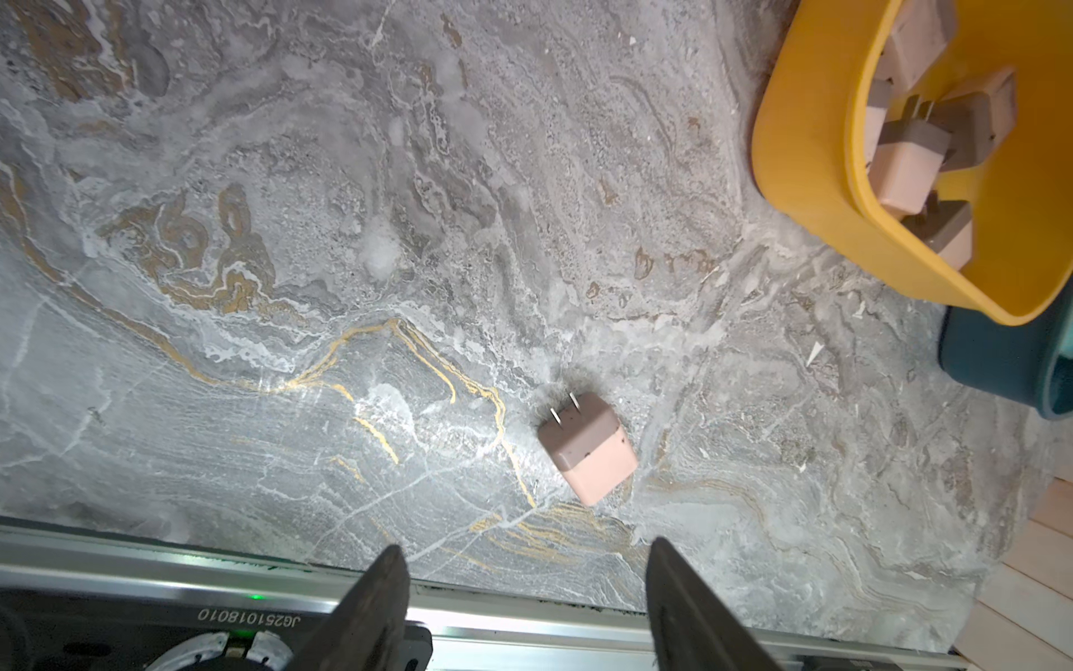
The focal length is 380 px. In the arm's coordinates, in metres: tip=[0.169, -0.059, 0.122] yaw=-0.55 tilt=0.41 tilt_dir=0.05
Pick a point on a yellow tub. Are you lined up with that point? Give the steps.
Yellow tub: at (810, 119)
Where the gripper would land: (455, 397)
Gap right in the image ≈ 0.161 m
Gap up in the image ≈ 0.123 m
Image right, in the arm's axes = (cos(yaw), sin(yaw)) = (cos(-0.55), sin(-0.55)) = (0.853, -0.523)
Image up, in the arm's axes = (-sin(yaw), cos(yaw)) = (0.523, 0.853)
Move = gap right · image right + gap up · image up = 0.161 · (0.853, -0.523) + 0.123 · (0.523, 0.853) = (0.202, 0.021) m
Goal = tip + move = (0.169, -0.059) + (0.202, 0.021) = (0.371, -0.038) m
Length of the move = √(0.202² + 0.021²) = 0.203 m
Lined up (within 0.02 m)? 0.203 ≥ 0.02, so no
